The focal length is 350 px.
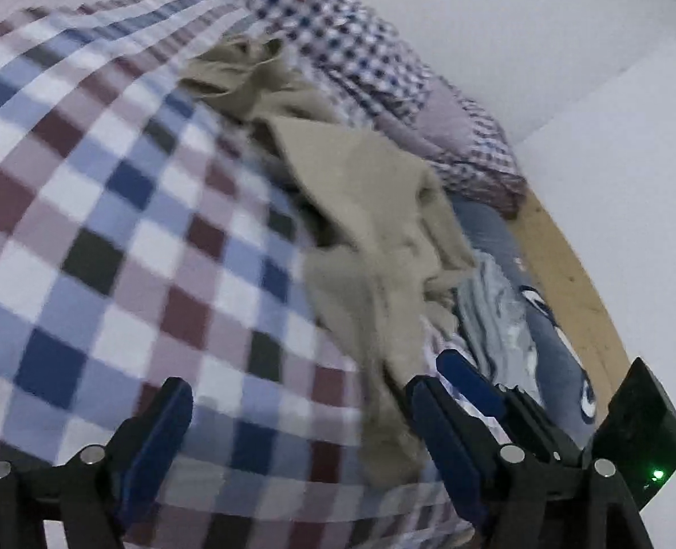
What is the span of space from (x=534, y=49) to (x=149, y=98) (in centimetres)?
168.2

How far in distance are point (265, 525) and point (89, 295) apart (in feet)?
0.391

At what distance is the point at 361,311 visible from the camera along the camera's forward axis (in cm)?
21.5

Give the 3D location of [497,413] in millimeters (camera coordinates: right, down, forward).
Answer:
(80, 67, 152)

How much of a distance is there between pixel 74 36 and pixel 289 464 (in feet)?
0.944

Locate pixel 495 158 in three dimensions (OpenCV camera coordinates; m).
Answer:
(0.553, -0.403, 1.095)

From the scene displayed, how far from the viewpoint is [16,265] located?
0.085 meters

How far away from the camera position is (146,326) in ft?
0.399

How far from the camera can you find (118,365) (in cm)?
10.5

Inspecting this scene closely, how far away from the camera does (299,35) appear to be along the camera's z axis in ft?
2.288

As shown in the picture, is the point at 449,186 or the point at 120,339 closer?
the point at 120,339

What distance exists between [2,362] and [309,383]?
14.5cm

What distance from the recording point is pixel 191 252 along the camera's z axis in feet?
0.515

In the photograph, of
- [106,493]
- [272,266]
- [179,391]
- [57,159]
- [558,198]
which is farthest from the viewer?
[558,198]

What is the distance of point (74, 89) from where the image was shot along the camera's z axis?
13.0 cm

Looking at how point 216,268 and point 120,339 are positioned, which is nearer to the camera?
point 120,339

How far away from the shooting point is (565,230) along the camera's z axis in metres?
1.223

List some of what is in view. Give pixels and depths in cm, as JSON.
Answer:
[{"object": "crumpled beige garment", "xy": [364, 190], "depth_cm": 24.2}, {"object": "pale blue-grey garment", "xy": [495, 305], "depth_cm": 62.1}, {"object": "checked bedsheet", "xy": [49, 236], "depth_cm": 10.0}]
